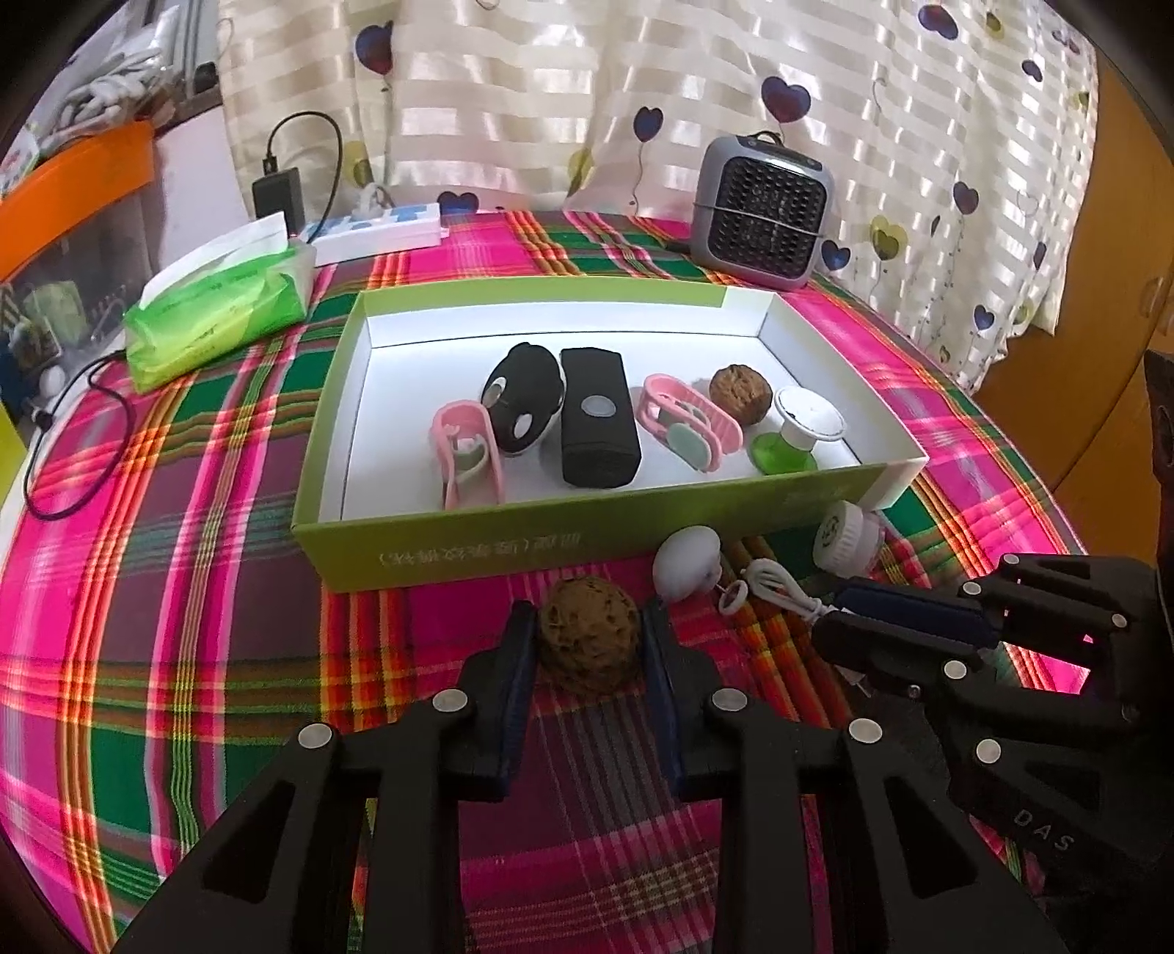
The brown walnut-like ball width (millimeters)? Tell me briefly.

24 mm wide.

What's the 3D distance the white power strip at [382, 231] to the grey fan heater at [767, 209] (millimeters)? Answer in a sentence.

It's about 326 mm.

Which would the camera see as farther away: the green tissue pack or the white power strip? Answer in a sentence.

The white power strip sits farther back.

I want to know how far the white-and-green knob is from the camera. (Unit: millimeters) Tell me briefly.

Close to 166 mm.

